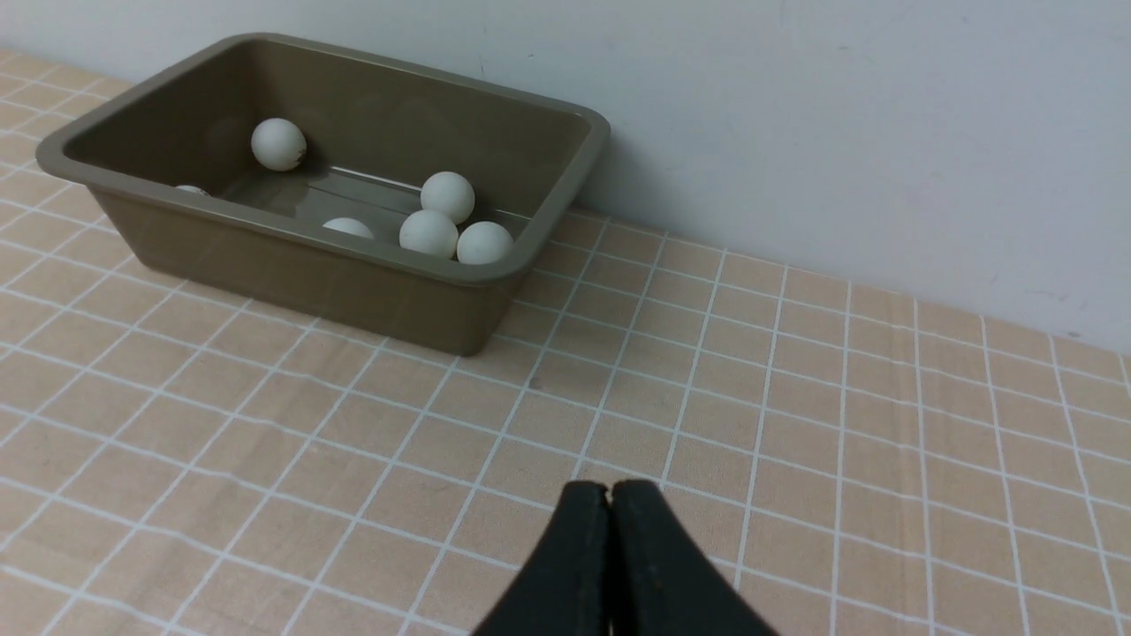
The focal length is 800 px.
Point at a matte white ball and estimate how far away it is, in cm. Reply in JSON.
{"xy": [277, 138], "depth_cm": 62.3}
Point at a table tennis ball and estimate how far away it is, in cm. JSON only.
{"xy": [429, 235], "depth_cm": 55.4}
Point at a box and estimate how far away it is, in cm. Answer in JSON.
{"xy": [398, 120], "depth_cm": 61.9}
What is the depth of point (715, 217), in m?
0.621
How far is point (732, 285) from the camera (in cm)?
59.0
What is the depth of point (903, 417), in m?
0.506
